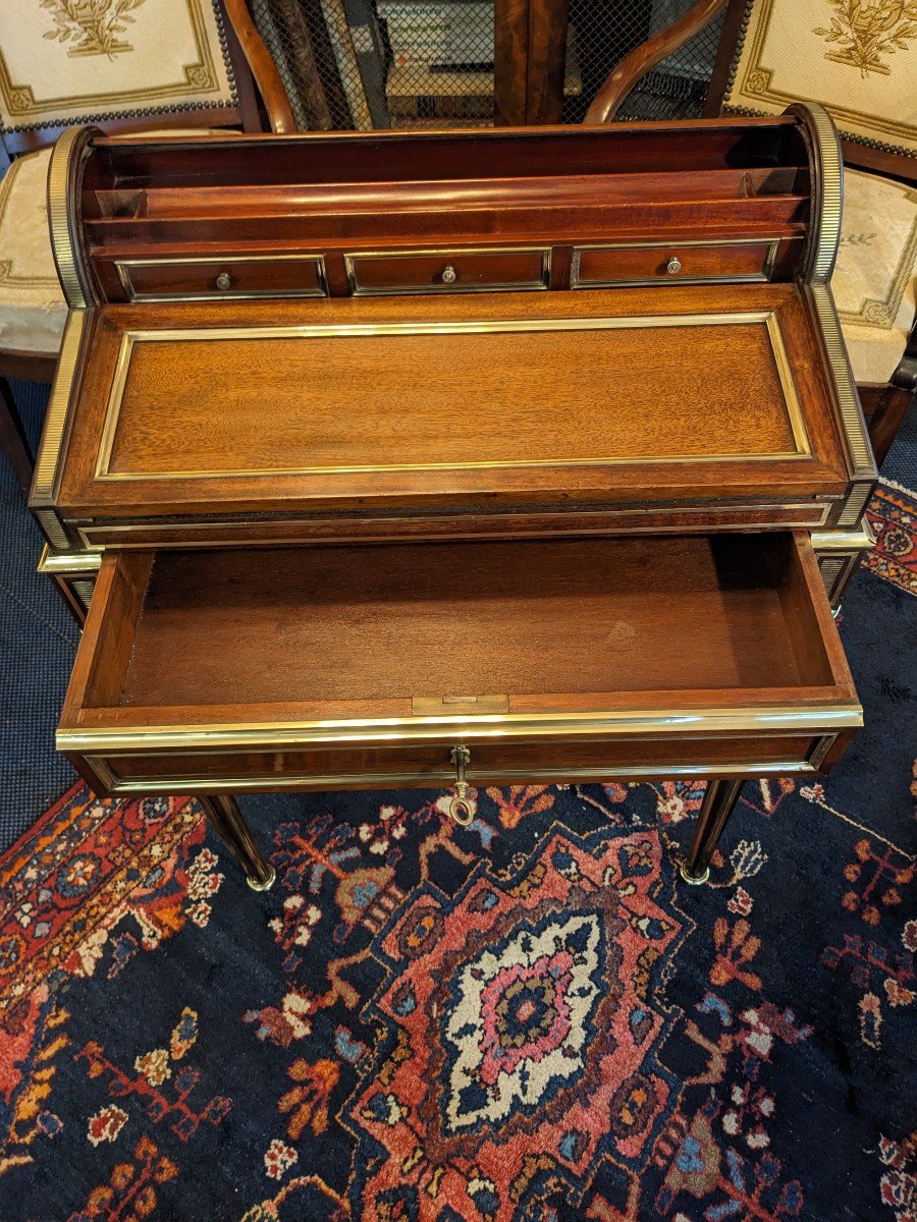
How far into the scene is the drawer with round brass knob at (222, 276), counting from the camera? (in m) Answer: 1.293 m
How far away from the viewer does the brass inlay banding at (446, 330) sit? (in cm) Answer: 128.7 cm
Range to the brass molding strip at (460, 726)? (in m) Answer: 1.117 m
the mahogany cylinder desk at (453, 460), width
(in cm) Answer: 79.1 cm
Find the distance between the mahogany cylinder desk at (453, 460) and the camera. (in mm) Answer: 1197 mm
